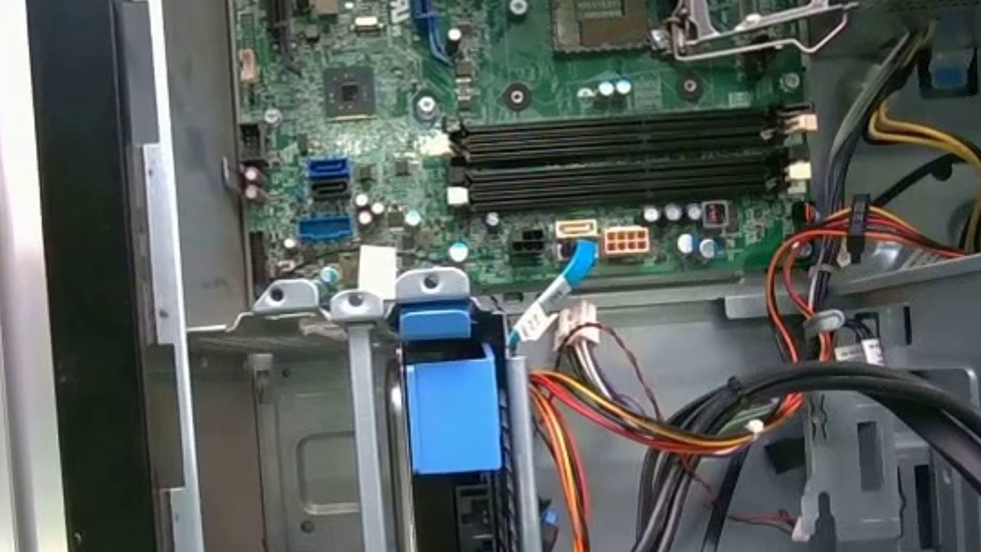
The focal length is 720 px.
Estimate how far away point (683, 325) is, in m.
0.321
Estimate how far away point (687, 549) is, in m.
0.323
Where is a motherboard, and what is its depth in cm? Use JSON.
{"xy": [471, 100], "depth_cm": 31.0}
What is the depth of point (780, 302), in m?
0.307
